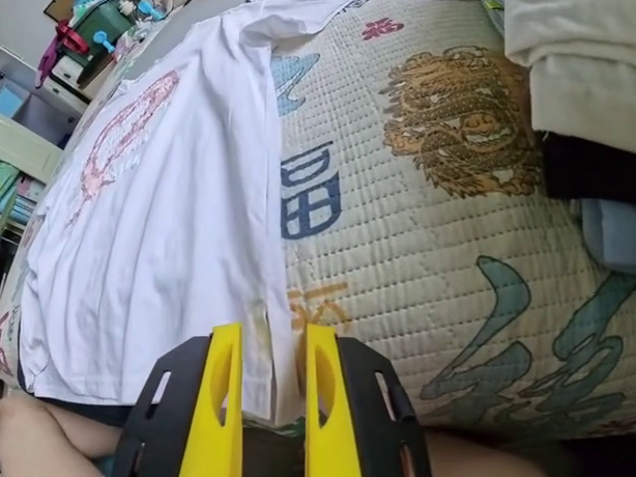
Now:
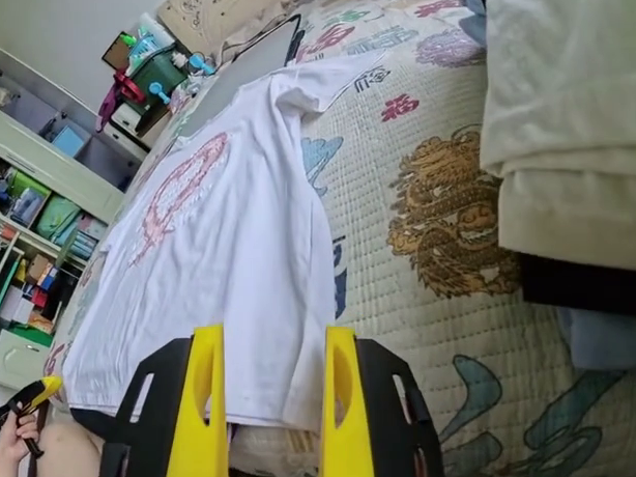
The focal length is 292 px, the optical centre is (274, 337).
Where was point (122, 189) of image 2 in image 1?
[62, 145]
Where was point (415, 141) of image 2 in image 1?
[404, 55]
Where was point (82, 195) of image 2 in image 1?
[20, 156]
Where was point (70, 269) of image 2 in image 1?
[12, 236]
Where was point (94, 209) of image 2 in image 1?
[33, 170]
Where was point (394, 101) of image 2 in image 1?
[375, 23]
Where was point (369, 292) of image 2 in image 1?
[369, 194]
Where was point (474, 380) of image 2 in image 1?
[502, 282]
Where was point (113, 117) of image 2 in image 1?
[53, 71]
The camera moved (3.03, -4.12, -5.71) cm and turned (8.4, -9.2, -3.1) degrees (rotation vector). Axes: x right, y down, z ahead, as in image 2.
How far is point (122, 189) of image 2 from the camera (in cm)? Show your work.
Match in image 1: (62, 145)
Lens distortion: too large to triangulate
Depth by eye ≈ 381.8 cm
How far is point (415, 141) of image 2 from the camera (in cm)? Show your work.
Match in image 1: (404, 55)
Lens distortion: too large to triangulate
Depth by eye ≈ 31.6 cm
